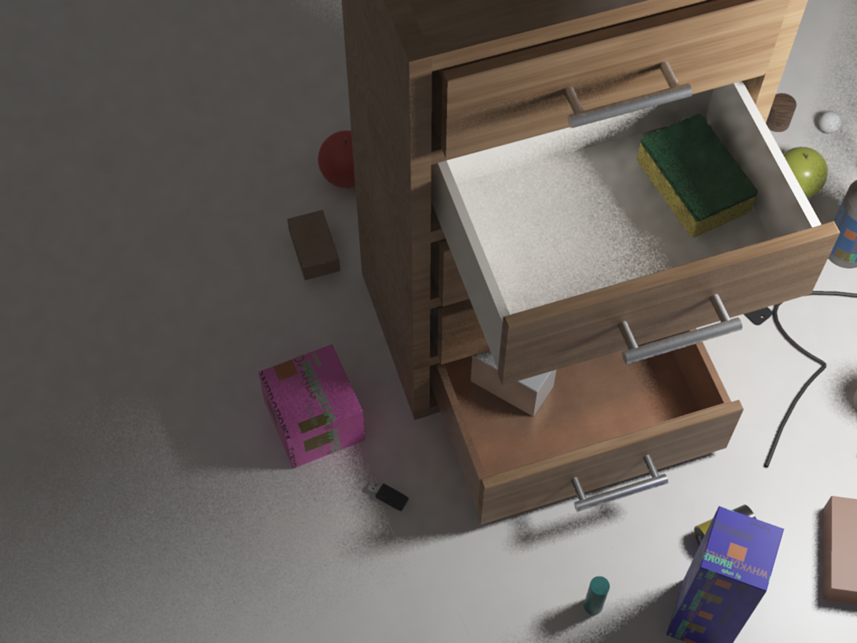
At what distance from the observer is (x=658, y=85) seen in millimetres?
1184

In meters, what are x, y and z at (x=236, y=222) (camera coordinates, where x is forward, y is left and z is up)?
(1.751, 0.235, 0.121)

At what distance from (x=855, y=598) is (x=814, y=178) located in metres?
0.513

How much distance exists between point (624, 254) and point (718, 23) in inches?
9.08

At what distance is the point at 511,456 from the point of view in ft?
5.177

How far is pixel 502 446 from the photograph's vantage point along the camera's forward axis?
1584 mm

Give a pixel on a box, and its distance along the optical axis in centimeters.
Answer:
(313, 245), 170.3 centimeters

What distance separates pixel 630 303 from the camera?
3.792 ft

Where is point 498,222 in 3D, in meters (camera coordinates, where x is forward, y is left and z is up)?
(1.290, -0.063, 0.089)

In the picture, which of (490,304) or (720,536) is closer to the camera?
(490,304)

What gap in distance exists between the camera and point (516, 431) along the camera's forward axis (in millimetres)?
1593

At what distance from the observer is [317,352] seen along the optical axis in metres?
1.576

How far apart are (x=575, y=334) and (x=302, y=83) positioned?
80.5 cm

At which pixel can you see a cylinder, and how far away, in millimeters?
[596,595], 1457 millimeters

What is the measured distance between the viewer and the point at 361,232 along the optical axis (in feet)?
5.309

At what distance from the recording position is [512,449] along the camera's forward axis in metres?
1.582

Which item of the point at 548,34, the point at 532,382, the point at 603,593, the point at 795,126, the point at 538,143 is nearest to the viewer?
the point at 548,34

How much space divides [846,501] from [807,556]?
7.3 cm

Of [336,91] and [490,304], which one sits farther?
[336,91]
